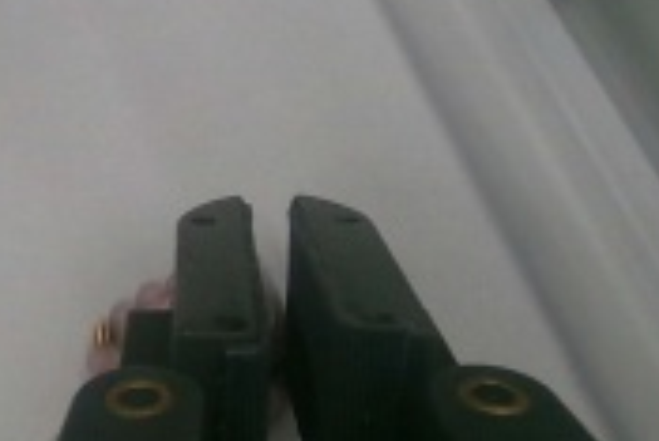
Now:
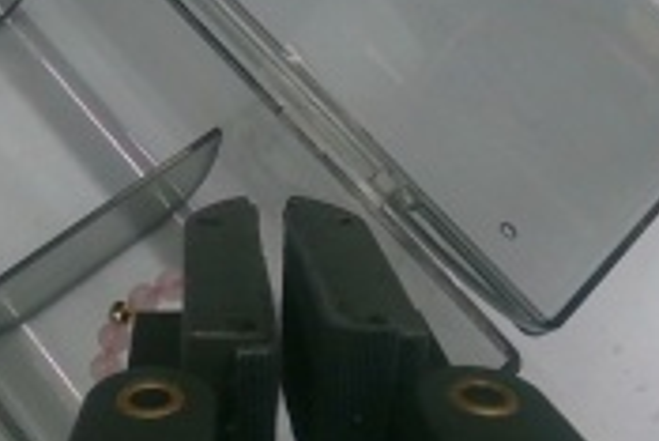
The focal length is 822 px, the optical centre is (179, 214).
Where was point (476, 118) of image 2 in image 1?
out of view
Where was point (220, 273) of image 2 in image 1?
on the gripper
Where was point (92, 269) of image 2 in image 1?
out of view
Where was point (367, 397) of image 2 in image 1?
on the gripper
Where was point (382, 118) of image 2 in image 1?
out of view
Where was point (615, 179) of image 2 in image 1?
out of view
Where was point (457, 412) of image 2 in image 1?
on the gripper
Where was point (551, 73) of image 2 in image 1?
out of view
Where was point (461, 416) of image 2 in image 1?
on the gripper
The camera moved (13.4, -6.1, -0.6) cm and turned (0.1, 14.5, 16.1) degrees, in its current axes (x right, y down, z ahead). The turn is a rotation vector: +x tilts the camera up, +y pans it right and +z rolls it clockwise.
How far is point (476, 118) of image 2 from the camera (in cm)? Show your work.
In image 1: out of view, so can't triangulate
Estimated depth: about 18.7 cm
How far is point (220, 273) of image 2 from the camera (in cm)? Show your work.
In image 1: it moves with the camera, so can't triangulate
Estimated depth: about 8.3 cm
